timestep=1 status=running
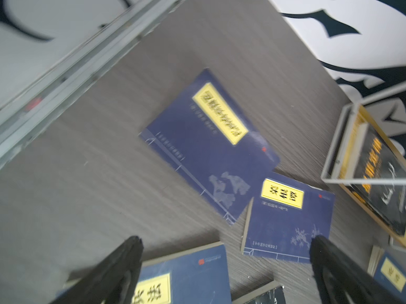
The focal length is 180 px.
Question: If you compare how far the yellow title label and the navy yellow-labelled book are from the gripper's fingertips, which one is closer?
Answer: the navy yellow-labelled book

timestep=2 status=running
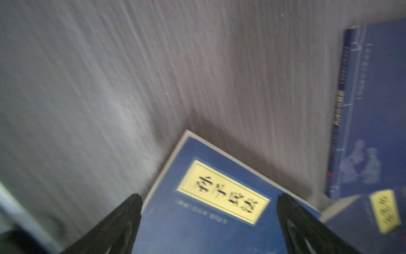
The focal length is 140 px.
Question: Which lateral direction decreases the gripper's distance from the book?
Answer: right

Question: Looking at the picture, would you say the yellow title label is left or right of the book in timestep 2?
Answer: left

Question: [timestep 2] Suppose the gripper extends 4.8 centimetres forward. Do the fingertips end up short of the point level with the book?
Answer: yep

